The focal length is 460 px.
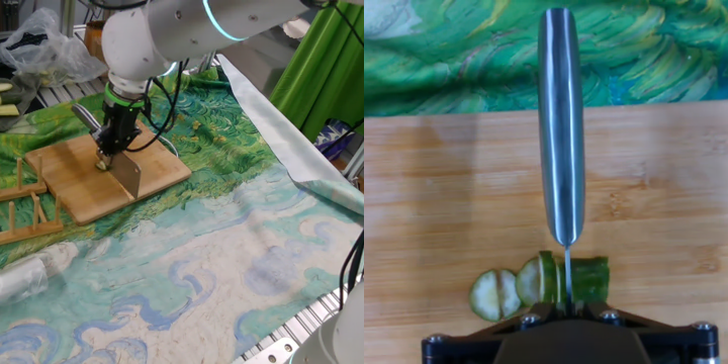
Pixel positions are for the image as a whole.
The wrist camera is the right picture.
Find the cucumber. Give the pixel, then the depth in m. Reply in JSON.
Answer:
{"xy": [585, 278], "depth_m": 0.296}

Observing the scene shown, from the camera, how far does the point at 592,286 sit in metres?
0.296

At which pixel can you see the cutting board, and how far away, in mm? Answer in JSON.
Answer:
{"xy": [702, 202], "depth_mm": 305}

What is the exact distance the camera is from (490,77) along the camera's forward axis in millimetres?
309

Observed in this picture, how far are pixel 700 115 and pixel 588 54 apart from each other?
0.085m

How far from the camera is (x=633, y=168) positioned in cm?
30.6

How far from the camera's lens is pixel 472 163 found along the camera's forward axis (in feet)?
1.019

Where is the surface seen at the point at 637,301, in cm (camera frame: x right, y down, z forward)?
(6.2, 8.2, 30.8)

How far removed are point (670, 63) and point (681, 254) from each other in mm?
132

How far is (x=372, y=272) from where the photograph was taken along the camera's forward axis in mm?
314

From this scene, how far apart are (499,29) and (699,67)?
138mm

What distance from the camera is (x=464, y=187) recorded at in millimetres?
311

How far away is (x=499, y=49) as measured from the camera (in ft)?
0.973

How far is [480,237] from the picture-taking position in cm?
31.1

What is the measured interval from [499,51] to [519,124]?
0.157 ft

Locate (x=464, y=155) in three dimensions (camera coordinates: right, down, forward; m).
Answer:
(-0.054, -0.018, 0.311)
